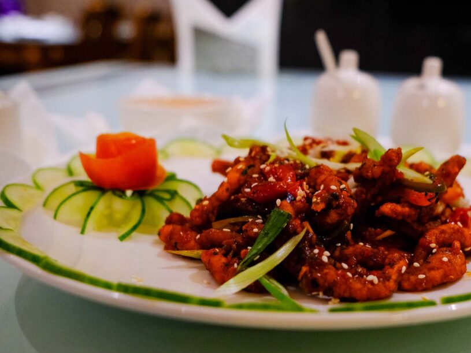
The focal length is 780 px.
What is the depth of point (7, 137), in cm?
50.4
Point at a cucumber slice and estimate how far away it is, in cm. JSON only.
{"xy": [167, 295], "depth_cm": 30.6}
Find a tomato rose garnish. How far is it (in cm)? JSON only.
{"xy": [124, 163], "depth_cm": 41.4}
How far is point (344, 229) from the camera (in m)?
0.361
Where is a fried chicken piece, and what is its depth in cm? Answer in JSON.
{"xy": [354, 272], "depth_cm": 34.2}
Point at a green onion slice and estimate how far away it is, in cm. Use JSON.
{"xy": [259, 268], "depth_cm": 33.0}
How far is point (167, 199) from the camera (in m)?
0.423
